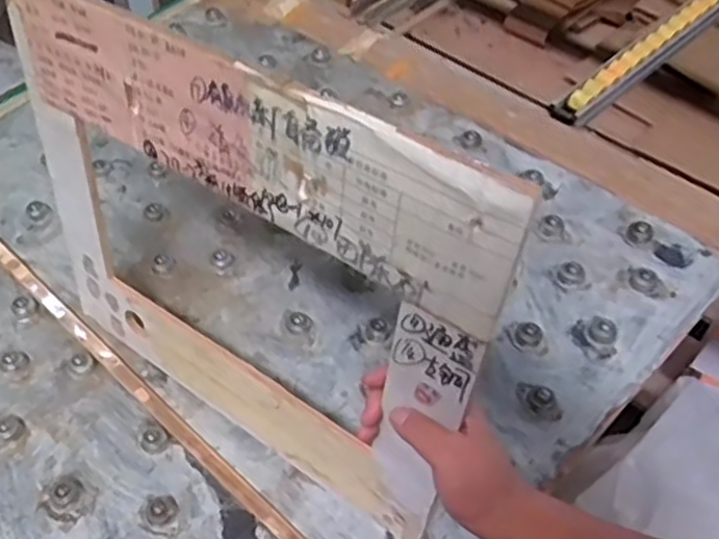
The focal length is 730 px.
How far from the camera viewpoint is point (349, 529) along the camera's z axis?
650 millimetres

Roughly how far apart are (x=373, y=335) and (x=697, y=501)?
54.1cm

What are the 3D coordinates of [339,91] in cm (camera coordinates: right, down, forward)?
(-3.1, -23.8, 101.2)

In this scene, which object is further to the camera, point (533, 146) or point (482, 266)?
point (533, 146)

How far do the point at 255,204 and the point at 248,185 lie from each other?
0.55 inches

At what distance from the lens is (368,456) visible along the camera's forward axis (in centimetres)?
59.4

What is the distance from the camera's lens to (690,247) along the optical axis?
2.909ft

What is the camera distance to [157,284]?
0.809 meters

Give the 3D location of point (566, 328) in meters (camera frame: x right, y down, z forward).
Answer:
(0.214, 0.064, 0.806)

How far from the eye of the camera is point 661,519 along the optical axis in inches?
40.36

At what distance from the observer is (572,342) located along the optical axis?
79.6cm

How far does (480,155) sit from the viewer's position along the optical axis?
960mm

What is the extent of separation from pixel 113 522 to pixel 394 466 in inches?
10.68

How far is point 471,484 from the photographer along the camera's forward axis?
19.73 inches

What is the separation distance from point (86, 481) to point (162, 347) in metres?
0.150

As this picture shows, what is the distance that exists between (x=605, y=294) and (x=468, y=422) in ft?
1.250

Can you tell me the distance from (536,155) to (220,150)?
561 mm

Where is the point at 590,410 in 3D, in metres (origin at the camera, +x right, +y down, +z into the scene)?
(0.224, 0.141, 0.749)

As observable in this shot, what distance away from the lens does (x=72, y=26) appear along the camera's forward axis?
0.518 meters

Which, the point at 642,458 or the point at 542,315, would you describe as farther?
the point at 642,458

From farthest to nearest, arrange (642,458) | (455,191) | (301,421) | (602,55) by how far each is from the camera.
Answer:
1. (602,55)
2. (642,458)
3. (301,421)
4. (455,191)

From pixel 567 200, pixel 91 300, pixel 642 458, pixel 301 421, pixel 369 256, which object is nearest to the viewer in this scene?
pixel 369 256
